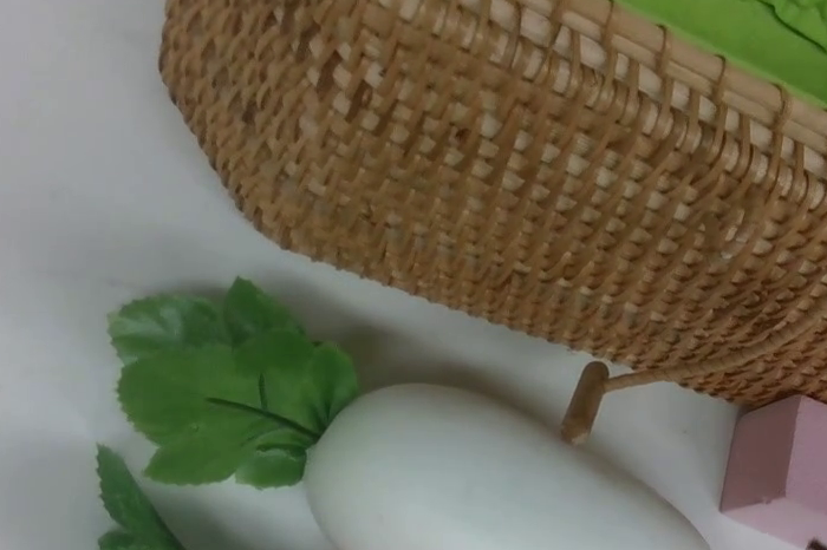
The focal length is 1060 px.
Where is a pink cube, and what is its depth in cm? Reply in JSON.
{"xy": [801, 491], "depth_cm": 32.6}
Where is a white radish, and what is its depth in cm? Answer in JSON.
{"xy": [487, 521], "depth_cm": 26.2}
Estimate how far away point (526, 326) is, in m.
0.329
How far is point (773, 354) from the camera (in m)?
0.318
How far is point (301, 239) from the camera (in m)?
0.298
